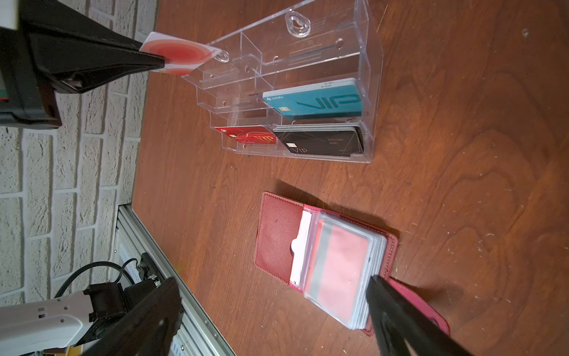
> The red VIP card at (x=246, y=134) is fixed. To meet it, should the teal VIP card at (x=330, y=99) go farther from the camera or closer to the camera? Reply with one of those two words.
farther
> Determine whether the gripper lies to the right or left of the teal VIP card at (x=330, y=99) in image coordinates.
left
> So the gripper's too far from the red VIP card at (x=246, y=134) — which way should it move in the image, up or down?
up
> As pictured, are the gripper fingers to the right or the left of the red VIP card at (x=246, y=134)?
right
